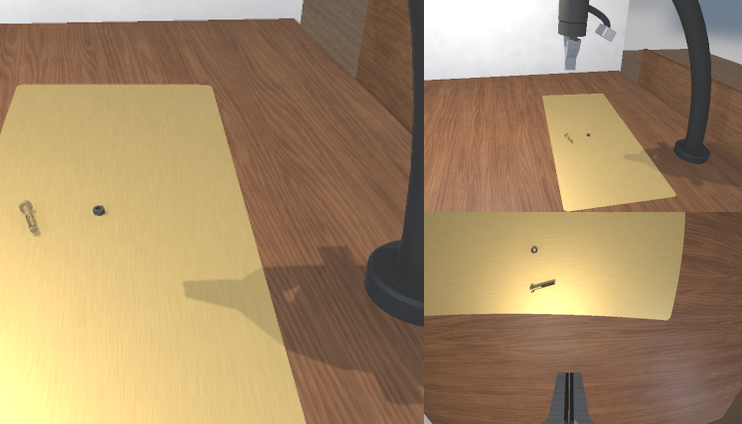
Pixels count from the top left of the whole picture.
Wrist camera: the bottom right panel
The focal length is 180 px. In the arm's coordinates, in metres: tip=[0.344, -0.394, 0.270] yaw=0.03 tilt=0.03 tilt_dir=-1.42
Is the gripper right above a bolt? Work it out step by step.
Bolt: at (540, 286)
Going straight down, the gripper lands at: (569, 293)
Offset right in the picture ≈ -0.048 m
Offset up in the picture ≈ 0.014 m
Picture right, in the arm's axes = (cos(yaw), sin(yaw)) = (cos(0.03), sin(0.03)) = (1.000, 0.030)
Picture up, in the arm's axes = (-sin(yaw), cos(yaw)) = (-0.030, 1.000)
Move = offset right × picture right + offset up × picture up = -0.048 × (1.000, 0.030) + 0.014 × (-0.030, 1.000) = (-0.048, 0.013) m
New position = tip + move = (0.344, -0.394) + (-0.048, 0.013) = (0.296, -0.381) m
Length of the move = √((-0.048)² + 0.013²) = 0.050 m
Lined up (within 0.02 m)? 0.050 ≥ 0.02, so no
